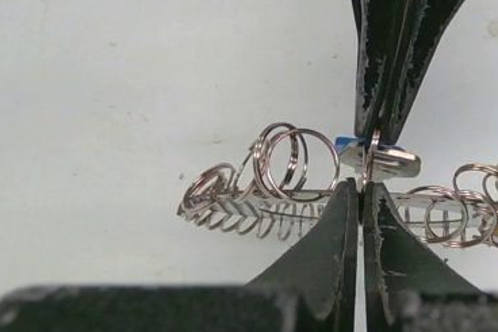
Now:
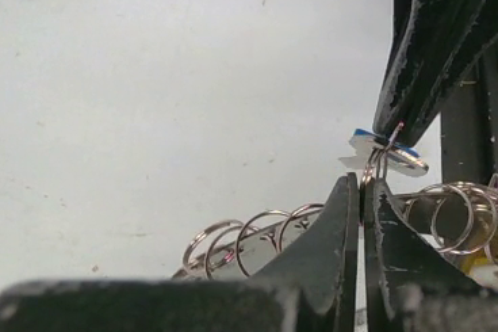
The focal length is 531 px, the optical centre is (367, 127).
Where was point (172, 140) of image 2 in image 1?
[235, 46]
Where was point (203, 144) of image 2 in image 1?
[266, 46]
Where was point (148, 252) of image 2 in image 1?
[226, 157]
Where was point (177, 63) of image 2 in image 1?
out of view
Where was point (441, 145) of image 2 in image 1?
out of view
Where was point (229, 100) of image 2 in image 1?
out of view
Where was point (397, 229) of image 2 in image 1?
on the gripper
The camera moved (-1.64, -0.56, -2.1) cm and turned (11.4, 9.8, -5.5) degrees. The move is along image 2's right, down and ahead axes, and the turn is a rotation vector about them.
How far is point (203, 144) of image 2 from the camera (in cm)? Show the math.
In image 1: (266, 46)
Lens distortion: small
Without the rotation = (266, 46) rotated by (-11.4, -9.8, 5.5) degrees = (173, 137)
Shift in x = 173 - 203 = -30 px
Pixels from centre = 173 - 367 = -194 px
Depth = (focal length · move right - pixels from centre · move ahead) / shift = (531 · (-1.64) - (-194) · (-2.1)) / (-30) = (-870.84 - 407.4) / (-30) = -1278.24 / (-30) = 42.6 cm
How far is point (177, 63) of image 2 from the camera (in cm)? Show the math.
In image 1: out of view, so can't triangulate
Depth ≈ 45.8 cm
